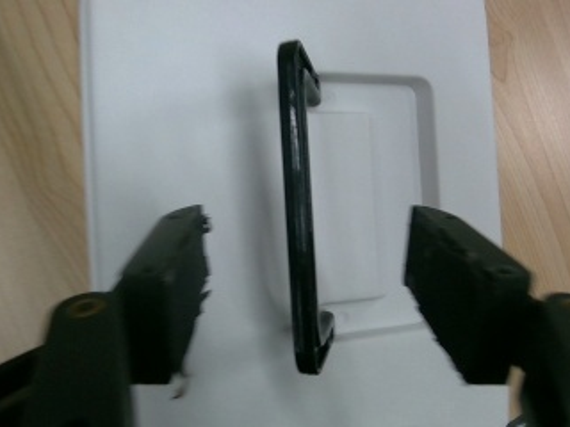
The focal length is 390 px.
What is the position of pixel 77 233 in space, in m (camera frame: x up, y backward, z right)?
(-0.009, -0.160, -0.087)

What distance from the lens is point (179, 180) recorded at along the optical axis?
0.467 feet

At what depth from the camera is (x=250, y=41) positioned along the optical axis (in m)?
0.15

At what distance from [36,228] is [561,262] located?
0.882 ft

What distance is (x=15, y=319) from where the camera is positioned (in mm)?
154

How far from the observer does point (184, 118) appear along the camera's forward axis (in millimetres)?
146

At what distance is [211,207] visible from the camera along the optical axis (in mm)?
147

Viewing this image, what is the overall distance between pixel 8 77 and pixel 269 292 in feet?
0.46

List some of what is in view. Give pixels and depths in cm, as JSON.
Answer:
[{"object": "white lid", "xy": [166, 107], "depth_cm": 14.5}]

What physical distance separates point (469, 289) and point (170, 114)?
11.8cm

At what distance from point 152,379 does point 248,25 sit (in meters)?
0.13

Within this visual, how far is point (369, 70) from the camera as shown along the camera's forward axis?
0.17m

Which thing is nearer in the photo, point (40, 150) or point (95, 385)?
point (95, 385)

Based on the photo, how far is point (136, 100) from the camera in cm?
14.2

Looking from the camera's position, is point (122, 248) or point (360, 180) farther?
point (360, 180)

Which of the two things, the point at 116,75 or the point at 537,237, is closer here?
the point at 116,75

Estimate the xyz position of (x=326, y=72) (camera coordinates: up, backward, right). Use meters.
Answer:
(0.059, -0.161, 0.017)

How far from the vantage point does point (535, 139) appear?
0.22 meters
